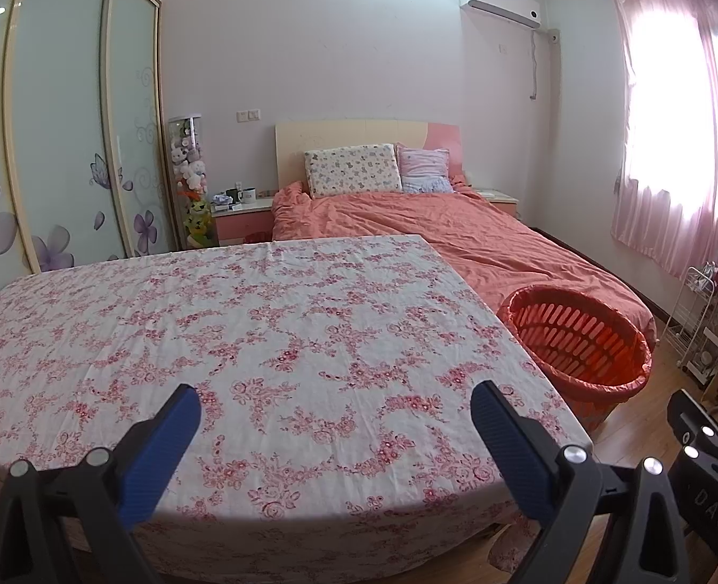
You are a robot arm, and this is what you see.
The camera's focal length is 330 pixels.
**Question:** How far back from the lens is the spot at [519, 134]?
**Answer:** I'd say 2.66 meters.

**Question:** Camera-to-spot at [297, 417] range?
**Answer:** 0.29 meters, roughly.

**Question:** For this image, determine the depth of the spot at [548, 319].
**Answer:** Its depth is about 0.56 meters.

